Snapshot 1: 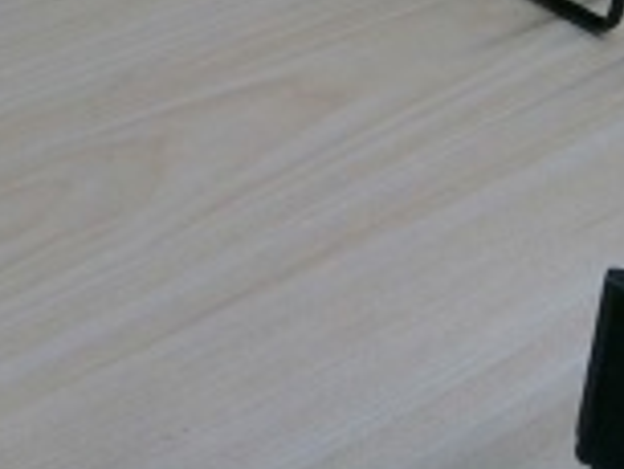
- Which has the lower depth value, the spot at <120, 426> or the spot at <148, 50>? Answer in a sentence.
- The closer one is the spot at <120, 426>.
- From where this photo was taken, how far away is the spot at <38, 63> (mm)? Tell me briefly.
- Around 282 millimeters.
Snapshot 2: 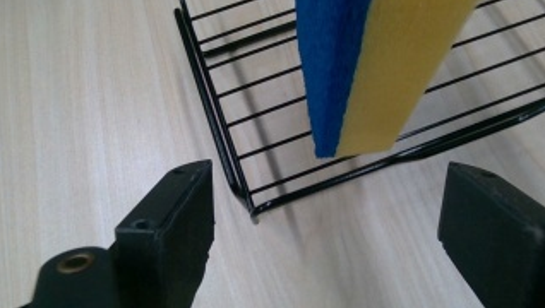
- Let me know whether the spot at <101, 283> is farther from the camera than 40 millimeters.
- yes
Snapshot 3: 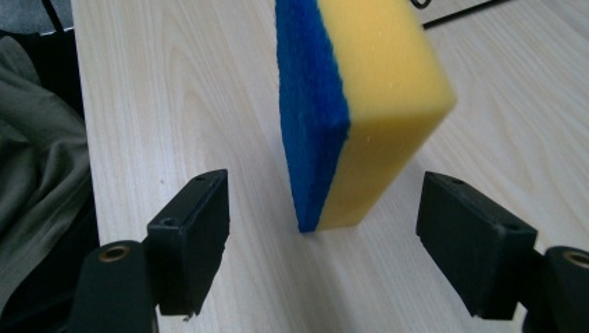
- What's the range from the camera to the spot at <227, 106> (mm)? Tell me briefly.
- Around 202 millimeters.
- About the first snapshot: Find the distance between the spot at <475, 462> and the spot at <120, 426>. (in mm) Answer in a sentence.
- I'd say 74 millimeters.
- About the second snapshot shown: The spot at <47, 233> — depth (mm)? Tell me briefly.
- 208 millimeters.
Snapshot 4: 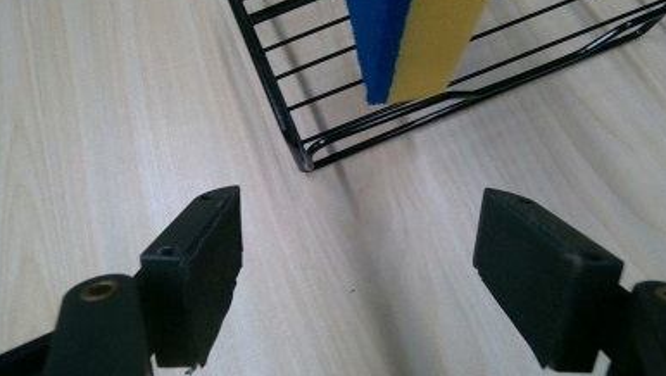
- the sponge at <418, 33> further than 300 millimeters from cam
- no
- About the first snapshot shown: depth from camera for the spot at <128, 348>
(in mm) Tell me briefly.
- Looks like 203 millimeters.
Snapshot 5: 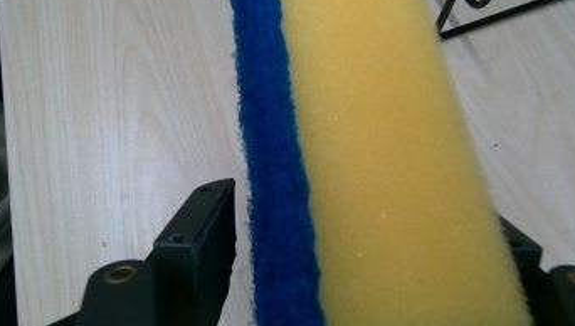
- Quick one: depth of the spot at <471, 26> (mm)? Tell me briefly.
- Somewhere near 195 millimeters.
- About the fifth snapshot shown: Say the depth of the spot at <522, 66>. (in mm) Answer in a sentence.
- It's roughly 186 millimeters from the lens.
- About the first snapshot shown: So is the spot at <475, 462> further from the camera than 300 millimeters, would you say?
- no
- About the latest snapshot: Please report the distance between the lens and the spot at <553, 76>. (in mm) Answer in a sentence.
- Its depth is about 184 millimeters.
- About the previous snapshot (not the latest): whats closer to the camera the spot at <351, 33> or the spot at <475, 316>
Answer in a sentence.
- The spot at <475, 316> is nearer the lens.
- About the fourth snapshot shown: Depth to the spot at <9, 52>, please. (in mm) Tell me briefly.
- About 236 millimeters from the camera.
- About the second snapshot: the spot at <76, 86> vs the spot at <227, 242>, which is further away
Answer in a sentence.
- The spot at <76, 86> lies farther out.
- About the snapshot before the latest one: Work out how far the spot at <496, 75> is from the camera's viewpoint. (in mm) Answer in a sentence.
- The depth is 206 millimeters.
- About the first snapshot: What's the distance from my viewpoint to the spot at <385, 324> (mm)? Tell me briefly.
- Around 209 millimeters.
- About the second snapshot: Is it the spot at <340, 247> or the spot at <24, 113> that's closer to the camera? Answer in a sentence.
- That's the spot at <340, 247>.
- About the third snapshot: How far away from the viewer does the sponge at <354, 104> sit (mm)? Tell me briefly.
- 67 millimeters or so.
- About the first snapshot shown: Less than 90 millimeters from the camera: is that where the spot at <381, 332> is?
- no
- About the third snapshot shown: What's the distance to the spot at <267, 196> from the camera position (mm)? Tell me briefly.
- Somewhere near 176 millimeters.
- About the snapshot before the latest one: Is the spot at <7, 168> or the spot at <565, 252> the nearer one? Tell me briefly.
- The spot at <565, 252>.
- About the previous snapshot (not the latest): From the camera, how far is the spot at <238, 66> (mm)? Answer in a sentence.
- It's roughly 218 millimeters from the lens.
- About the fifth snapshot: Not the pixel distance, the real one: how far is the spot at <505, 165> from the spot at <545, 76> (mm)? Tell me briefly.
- Just about 57 millimeters.
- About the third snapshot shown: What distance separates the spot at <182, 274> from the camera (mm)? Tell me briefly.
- Around 68 millimeters.
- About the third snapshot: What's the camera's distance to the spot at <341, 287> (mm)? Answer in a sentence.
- The camera is 156 millimeters from the spot at <341, 287>.
